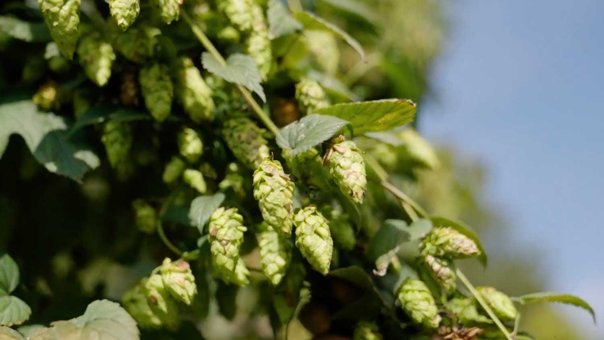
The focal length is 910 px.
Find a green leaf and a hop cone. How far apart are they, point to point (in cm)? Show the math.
Green leaf: pixel (373, 113), depth: about 45.5 cm
Hop cone: pixel (228, 245), depth: about 43.2 cm
Offset across the image: about 9.6 cm
Depth offset = 45.5 - 43.2 = 2.3 cm
Total distance = sqrt(offset across the image^2 + depth offset^2) = sqrt(9.6^2 + 2.3^2) = 9.9 cm
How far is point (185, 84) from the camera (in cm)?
48.1
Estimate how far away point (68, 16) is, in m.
0.416
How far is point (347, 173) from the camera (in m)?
0.415
